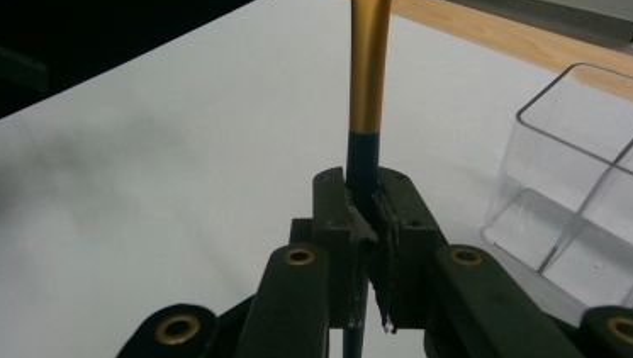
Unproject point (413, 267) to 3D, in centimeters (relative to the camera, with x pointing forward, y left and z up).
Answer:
(7.6, -2.0, -1.8)

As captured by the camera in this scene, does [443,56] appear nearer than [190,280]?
No

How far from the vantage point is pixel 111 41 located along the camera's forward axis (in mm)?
672

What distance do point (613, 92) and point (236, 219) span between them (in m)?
0.248

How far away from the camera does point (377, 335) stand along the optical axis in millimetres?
214

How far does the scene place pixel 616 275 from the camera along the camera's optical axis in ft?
0.590

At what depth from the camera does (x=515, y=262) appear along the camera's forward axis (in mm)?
229

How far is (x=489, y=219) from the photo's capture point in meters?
0.232

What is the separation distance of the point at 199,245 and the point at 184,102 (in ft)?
0.623

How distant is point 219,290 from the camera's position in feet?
0.818

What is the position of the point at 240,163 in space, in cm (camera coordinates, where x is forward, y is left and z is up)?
(32.6, 6.7, 1.3)

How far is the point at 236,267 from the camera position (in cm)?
25.9

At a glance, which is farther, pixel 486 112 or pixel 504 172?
pixel 486 112

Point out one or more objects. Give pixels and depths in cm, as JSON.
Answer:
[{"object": "gold-and-black brush", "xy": [369, 90], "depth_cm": 8.3}]

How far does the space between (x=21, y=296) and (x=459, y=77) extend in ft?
1.346

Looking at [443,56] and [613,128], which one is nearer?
[613,128]

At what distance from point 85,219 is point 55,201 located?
0.152 ft

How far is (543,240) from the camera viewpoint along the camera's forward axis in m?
0.201
